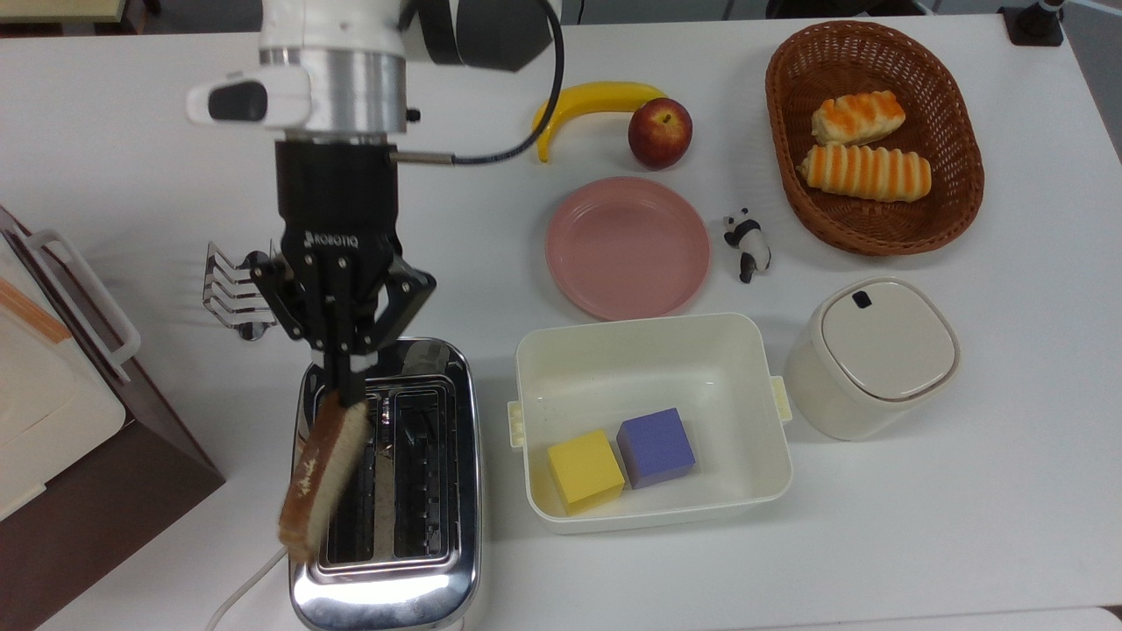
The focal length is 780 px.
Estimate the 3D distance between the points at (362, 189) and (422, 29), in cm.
13.2
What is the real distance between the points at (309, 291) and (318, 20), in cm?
16.7
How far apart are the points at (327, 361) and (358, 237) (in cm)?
8.8
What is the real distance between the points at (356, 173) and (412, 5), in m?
0.132
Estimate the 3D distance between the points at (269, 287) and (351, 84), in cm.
15.3
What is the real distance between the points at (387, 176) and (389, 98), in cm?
4.8
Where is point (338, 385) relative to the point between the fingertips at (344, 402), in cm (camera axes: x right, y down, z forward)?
0.1, -1.3, -1.5
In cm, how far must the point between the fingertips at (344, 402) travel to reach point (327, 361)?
3.3
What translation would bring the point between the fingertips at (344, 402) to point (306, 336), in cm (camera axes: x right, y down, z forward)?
-2.4, -4.5, -0.7
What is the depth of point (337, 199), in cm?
47.3
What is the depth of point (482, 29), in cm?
52.5
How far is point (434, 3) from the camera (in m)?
0.520
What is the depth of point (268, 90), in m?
0.449
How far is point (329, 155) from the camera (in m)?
0.468
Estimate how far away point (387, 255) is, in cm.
49.4
